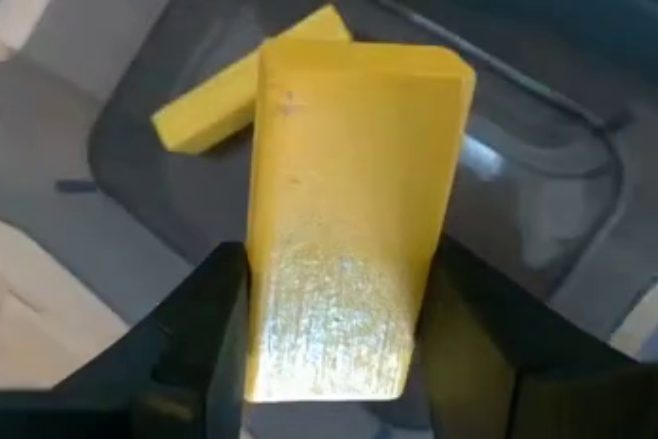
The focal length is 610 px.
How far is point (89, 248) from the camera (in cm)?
25.3
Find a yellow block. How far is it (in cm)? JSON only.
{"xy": [363, 105], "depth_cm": 8.3}
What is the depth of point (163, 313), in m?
0.08
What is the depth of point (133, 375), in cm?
6.0
